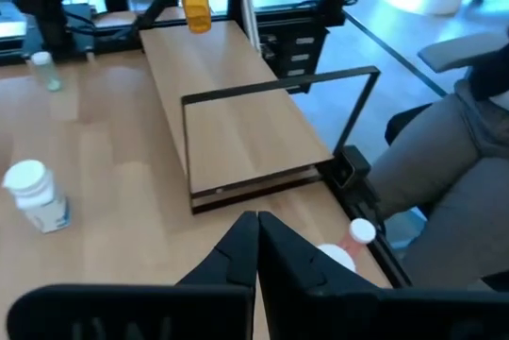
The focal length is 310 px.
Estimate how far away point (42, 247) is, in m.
0.357
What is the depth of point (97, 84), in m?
0.556
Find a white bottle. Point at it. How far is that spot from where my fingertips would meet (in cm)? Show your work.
Where the fingertips would meet: at (257, 226), depth ≈ 11.0 cm
White bottle: at (41, 201), depth ≈ 32.6 cm
Forward = object depth − fingertip depth = 32.6 − 11.0 = 21.6 cm
Right of the fingertips ≈ -21.3 cm
Down from the fingertips ≈ 1.2 cm
Total distance = √(forward² + right² + down²) = √(21.6² + (-21.3)² + 1.2²) = 30.4 cm
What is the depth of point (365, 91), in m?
0.326
